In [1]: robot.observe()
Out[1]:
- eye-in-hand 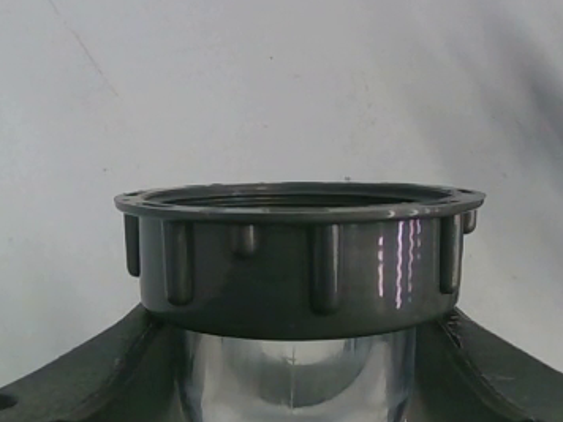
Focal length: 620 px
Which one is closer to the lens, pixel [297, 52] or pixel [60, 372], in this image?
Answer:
Pixel [60, 372].
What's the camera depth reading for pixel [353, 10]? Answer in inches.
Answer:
19.7 inches.
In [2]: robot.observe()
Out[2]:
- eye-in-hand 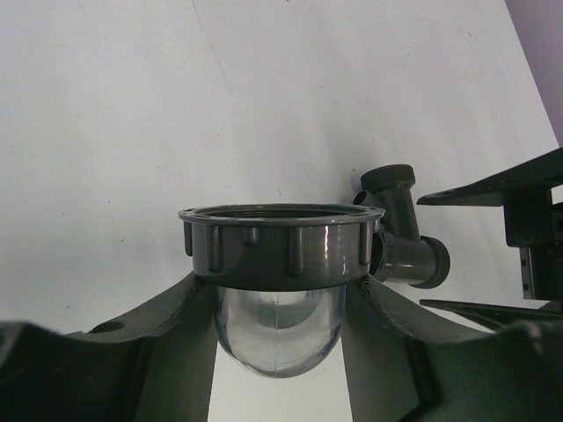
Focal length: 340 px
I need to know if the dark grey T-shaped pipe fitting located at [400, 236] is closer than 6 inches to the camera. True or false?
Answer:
False.
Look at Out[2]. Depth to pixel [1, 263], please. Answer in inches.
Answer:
9.3 inches.
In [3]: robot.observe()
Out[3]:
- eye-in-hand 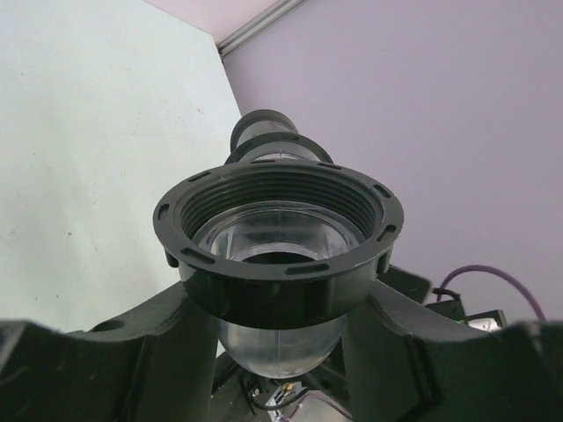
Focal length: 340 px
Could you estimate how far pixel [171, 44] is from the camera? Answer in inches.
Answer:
28.3 inches.
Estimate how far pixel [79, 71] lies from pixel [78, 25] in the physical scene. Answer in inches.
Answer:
3.5 inches.
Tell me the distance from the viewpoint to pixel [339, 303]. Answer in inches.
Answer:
3.5 inches.
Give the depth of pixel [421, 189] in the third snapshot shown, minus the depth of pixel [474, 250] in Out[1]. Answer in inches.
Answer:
13.3 inches.
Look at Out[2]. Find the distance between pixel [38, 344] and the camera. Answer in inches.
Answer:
1.6 inches.
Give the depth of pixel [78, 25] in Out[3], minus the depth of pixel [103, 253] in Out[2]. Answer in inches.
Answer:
10.3 inches.
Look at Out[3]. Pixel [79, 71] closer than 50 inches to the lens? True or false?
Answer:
True.
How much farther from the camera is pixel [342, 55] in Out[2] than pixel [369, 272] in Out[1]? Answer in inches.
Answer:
13.3 inches.
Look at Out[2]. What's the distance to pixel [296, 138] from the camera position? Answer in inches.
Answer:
14.7 inches.
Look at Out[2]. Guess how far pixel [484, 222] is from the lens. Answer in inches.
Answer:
19.3 inches.
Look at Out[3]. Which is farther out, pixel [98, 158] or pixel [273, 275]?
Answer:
Pixel [98, 158].
